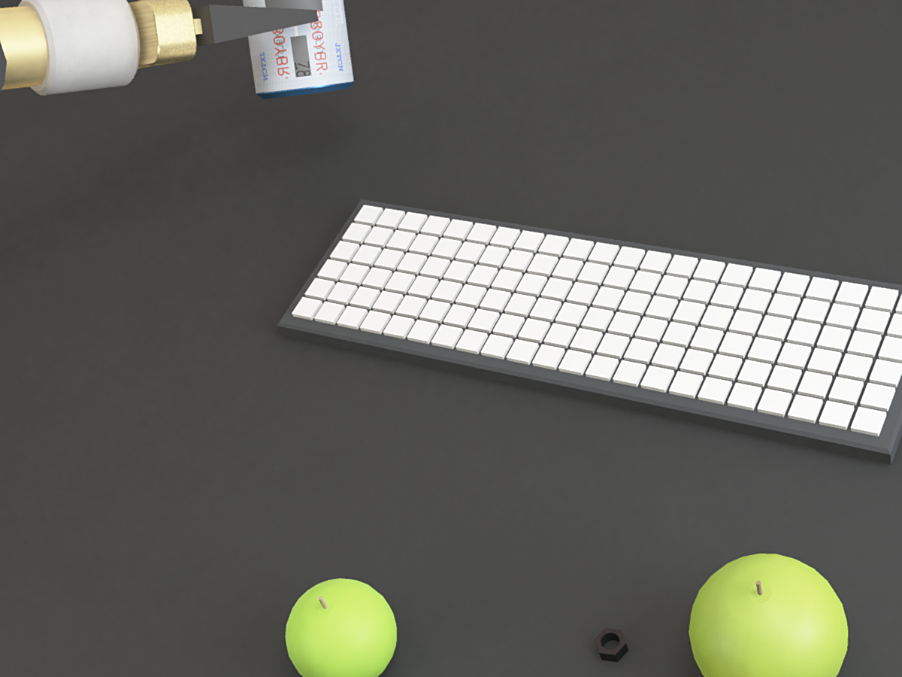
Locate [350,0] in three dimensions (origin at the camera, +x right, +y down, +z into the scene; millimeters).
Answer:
(-89, -299, 1360)

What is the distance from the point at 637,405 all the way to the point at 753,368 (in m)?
0.075

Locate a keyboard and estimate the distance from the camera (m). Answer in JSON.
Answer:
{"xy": [617, 324], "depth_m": 1.001}

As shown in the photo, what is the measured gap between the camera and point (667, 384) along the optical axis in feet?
3.141

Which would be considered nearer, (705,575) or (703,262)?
(705,575)

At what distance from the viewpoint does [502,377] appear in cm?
100.9

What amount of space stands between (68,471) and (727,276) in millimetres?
468

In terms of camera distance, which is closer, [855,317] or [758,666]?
[758,666]

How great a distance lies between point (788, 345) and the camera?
95.3cm

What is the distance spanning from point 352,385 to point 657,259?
0.731ft

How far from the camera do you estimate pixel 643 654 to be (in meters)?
0.855

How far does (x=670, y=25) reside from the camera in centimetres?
122.2

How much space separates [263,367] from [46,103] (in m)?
0.437

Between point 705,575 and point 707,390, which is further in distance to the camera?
point 707,390

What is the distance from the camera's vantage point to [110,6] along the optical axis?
1041 mm

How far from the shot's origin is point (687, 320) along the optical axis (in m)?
0.988

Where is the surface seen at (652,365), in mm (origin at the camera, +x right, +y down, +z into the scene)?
(127, 17, 974)

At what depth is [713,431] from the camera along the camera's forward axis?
94.5cm
